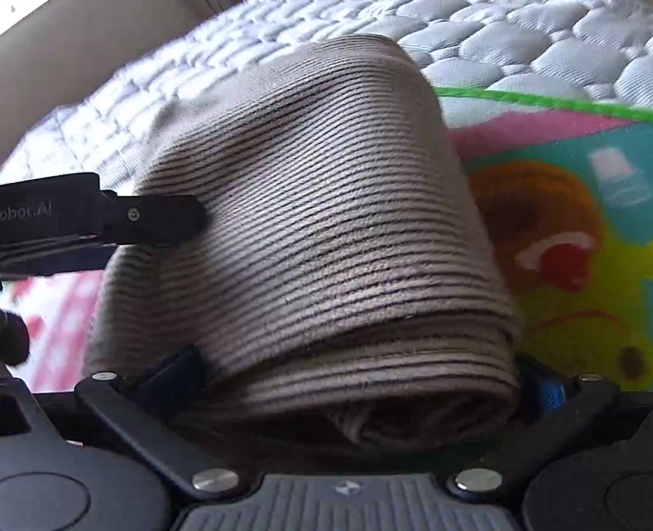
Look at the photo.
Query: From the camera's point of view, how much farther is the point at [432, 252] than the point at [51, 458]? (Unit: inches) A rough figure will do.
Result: 2 in
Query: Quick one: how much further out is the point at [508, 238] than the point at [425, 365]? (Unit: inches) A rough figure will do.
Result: 3 in
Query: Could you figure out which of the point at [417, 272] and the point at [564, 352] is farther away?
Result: The point at [564, 352]
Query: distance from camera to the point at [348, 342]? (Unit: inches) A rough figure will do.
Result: 4 in
